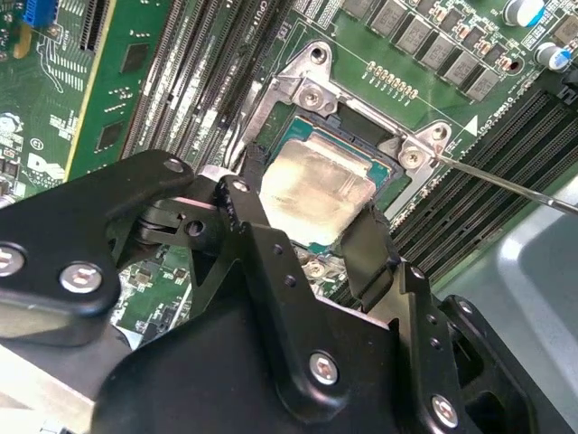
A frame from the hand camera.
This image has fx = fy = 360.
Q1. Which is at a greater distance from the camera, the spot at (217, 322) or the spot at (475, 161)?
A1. The spot at (475, 161) lies farther out.

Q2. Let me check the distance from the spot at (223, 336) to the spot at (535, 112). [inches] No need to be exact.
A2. Close to 5 in.

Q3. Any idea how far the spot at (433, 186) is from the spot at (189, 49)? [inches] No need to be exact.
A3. They're about 4 in apart.

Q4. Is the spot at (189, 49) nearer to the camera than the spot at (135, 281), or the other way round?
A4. The spot at (189, 49).

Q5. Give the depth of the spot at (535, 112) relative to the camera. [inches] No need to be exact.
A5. Its depth is about 5 in.

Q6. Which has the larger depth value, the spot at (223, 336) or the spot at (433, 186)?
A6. The spot at (433, 186) is the more distant one.

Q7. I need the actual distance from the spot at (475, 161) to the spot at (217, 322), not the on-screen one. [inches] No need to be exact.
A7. It comes to 5 in.

